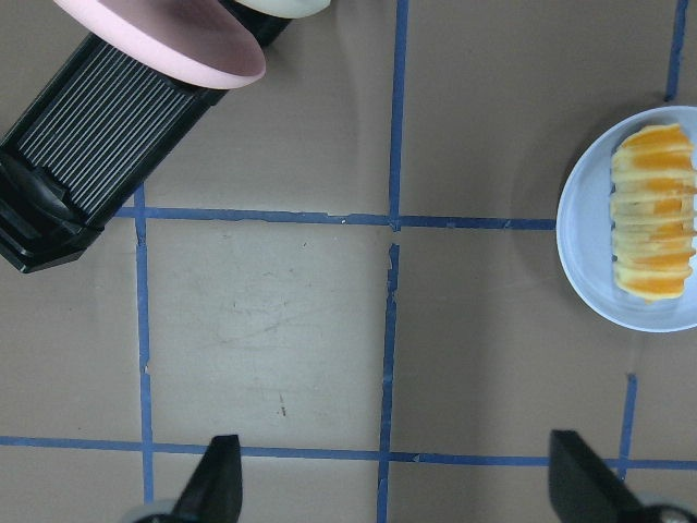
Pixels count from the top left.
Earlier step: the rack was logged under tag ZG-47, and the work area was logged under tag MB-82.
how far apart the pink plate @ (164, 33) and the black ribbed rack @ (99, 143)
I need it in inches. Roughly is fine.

7 in

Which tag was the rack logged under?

The rack was logged under tag ZG-47.

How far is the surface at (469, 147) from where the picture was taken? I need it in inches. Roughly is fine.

18 in

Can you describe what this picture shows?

A surface marked with a grid of blue tape is seen from above, with a black ribbed rack and pink and white dishware at the upper left, a white plate holding a yellow and orange item at the right, and dark gripper fingers at the bottom edge.

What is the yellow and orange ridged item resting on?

A white plate

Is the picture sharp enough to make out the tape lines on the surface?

Yes, the tape lines are clear and easy to see.

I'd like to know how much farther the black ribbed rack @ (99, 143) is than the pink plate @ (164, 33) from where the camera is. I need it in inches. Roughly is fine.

5 in

